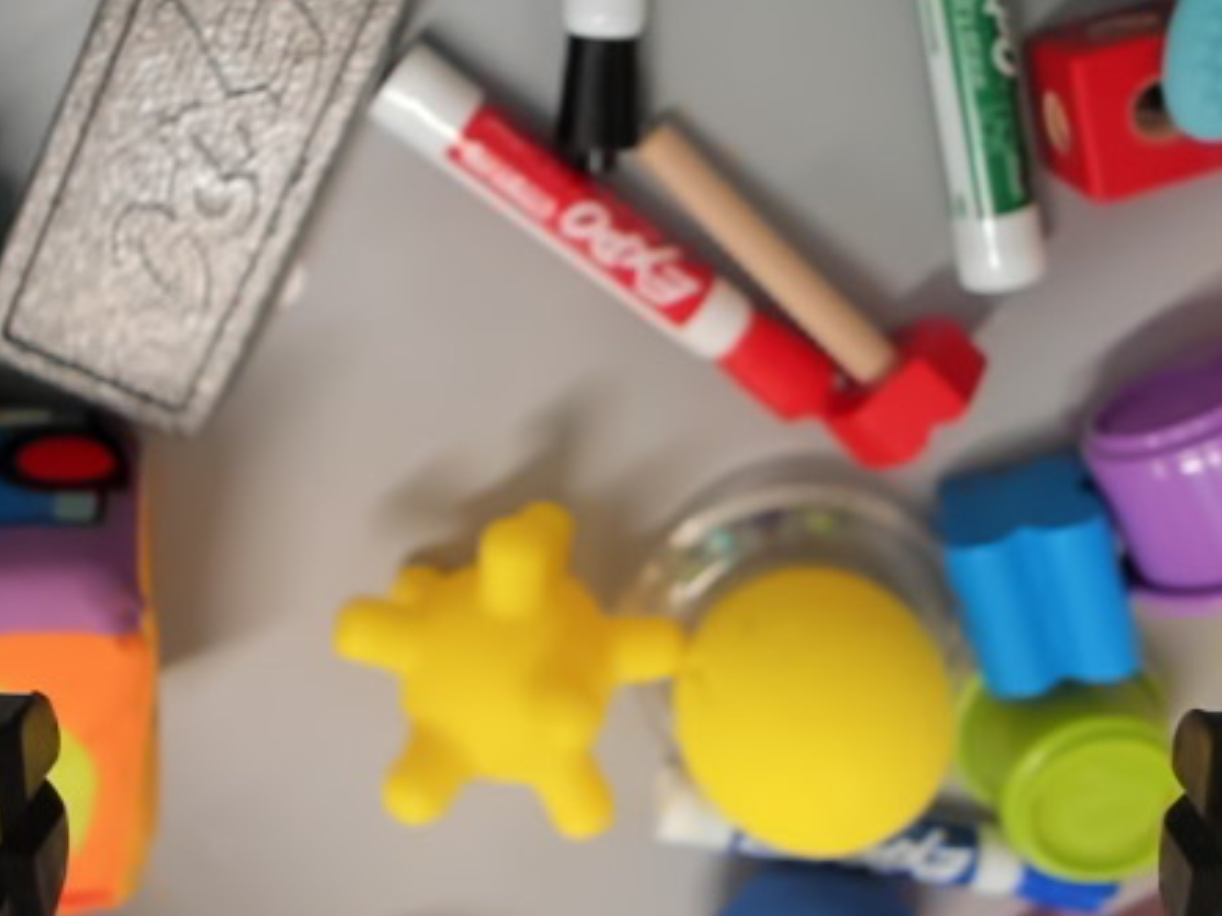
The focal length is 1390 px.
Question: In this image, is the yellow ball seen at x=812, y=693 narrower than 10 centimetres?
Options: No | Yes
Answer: Yes

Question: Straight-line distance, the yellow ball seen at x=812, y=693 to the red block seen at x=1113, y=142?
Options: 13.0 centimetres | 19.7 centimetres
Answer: 13.0 centimetres

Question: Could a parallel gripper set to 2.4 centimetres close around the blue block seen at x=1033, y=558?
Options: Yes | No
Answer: No

